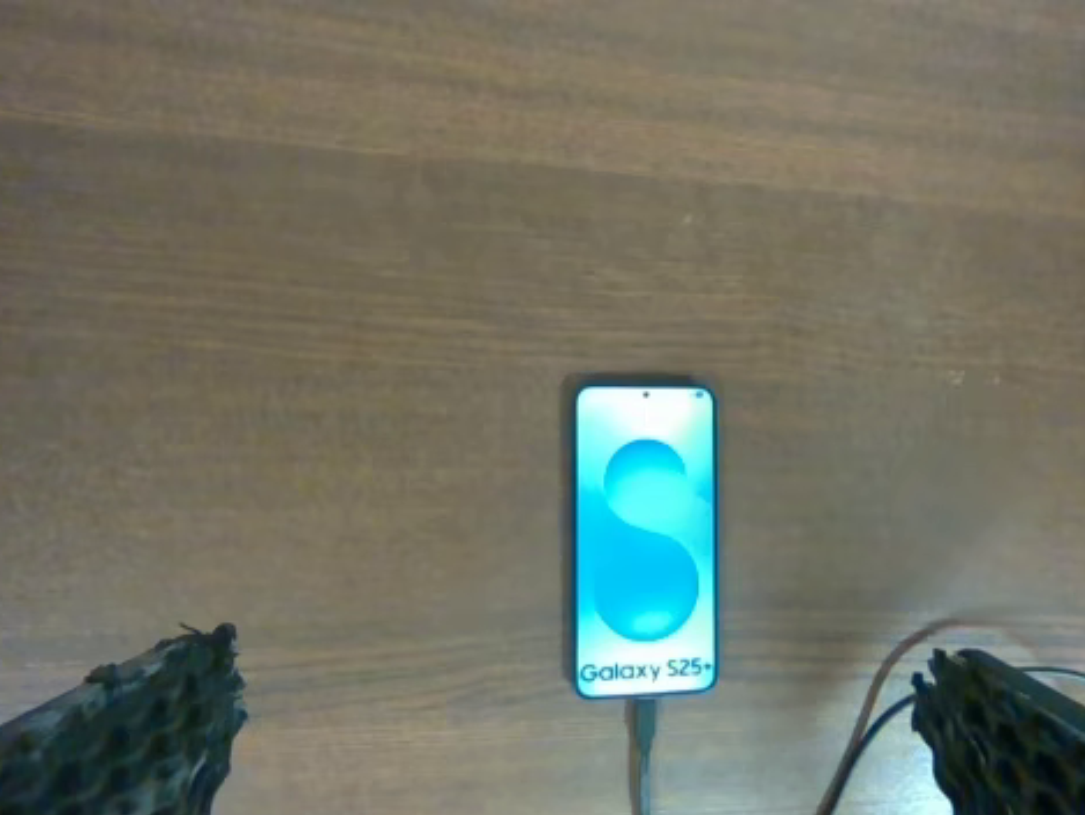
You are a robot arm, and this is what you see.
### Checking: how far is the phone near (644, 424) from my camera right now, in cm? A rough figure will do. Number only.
39

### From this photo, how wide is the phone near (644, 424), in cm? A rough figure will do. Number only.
7

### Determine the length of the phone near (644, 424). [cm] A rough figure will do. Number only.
16

